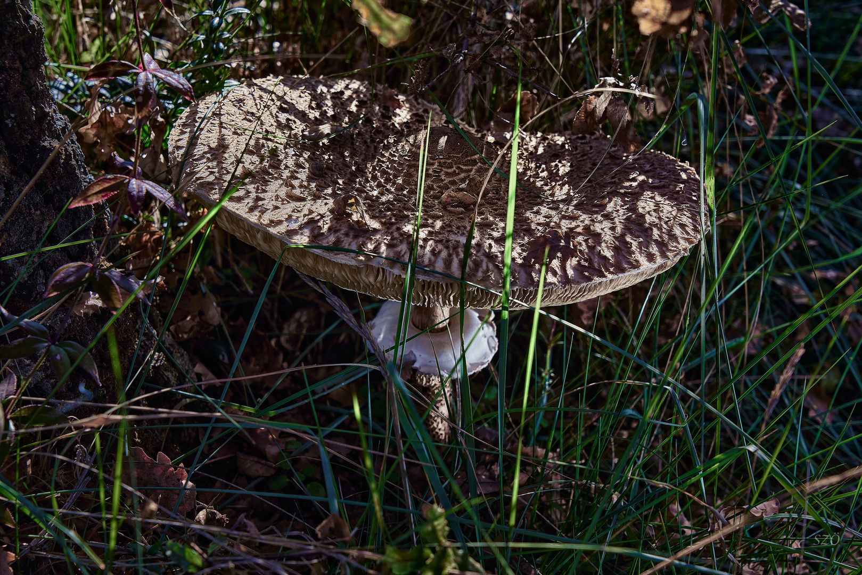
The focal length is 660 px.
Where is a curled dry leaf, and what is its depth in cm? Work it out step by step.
Location: (160, 480)
Edges: (129, 459), (194, 504)
Span in pixels = sqrt((194 - 129)^2 + (504 - 459)^2) = 79 px
Actual span: about 3.0 cm
Distance = focal length * actual span / span in pixels = 660 * 3.0 / 79 = 25.1 cm
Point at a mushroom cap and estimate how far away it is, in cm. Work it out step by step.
Location: (372, 197)
Edges: (170, 150), (696, 240)
Span in pixels = sqrt((696 - 170)^2 + (240 - 150)^2) = 534 px
Actual span: about 20.7 cm
Distance = focal length * actual span / span in pixels = 660 * 20.7 / 534 = 25.6 cm
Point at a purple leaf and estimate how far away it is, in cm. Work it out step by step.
Location: (155, 193)
Edges: (129, 188), (182, 206)
Span in pixels = sqrt((182 - 129)^2 + (206 - 188)^2) = 56 px
Actual span: about 1.8 cm
Distance = focal length * actual span / span in pixels = 660 * 1.8 / 56 = 21.2 cm
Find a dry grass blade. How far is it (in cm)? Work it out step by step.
Location: (782, 384)
Edges: (760, 431), (802, 344)
Span in pixels = sqrt((802 - 760)^2 + (431 - 344)^2) = 97 px
Actual span: about 3.9 cm
Distance = focal length * actual span / span in pixels = 660 * 3.9 / 97 = 26.5 cm
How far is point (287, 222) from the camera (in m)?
0.228
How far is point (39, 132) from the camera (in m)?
0.243
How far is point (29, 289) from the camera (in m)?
0.248
